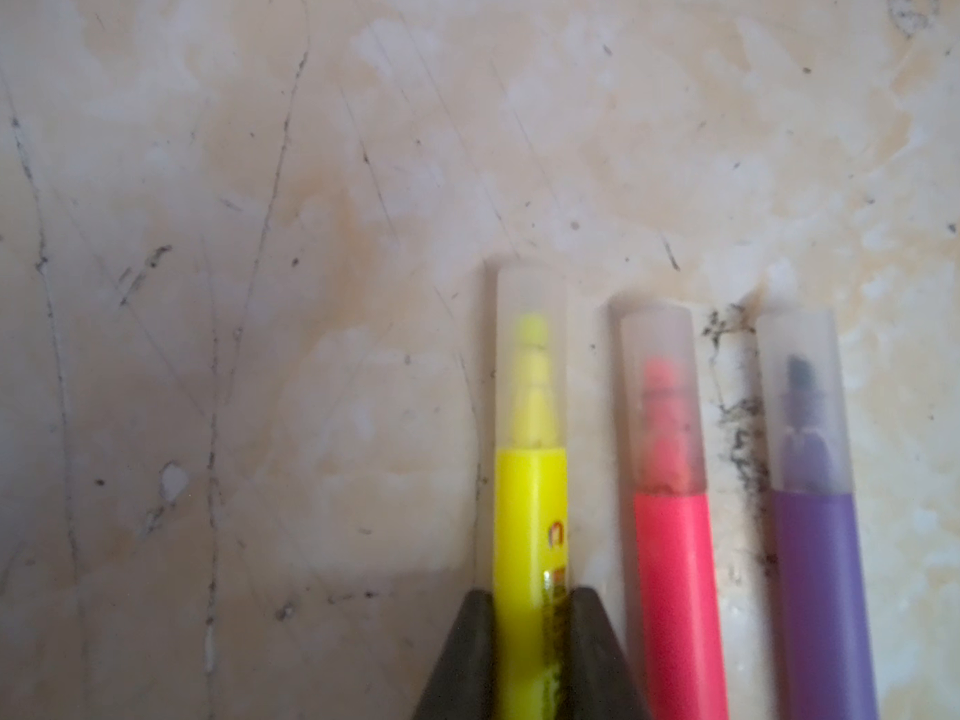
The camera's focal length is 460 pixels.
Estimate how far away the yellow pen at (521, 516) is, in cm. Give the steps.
Real size ≈ 1.4 cm
Edge pixels: (495, 516), (567, 516)
Apparent size = 567 - 495 = 72 px
Depth = focal length * real size / apparent size = 460 * 1.4 / 72 = 8.9 cm
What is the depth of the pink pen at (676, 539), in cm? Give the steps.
Real size ≈ 1.4 cm
Edge pixels: (636, 543), (710, 536)
Apparent size = sqrt((710 - 636)^2 + (543 - 536)^2) = 74 px
Depth = focal length * real size / apparent size = 460 * 1.4 / 74 = 8.7 cm
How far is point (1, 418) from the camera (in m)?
0.099
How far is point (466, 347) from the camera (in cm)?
10.5
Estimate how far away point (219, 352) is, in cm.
10.3
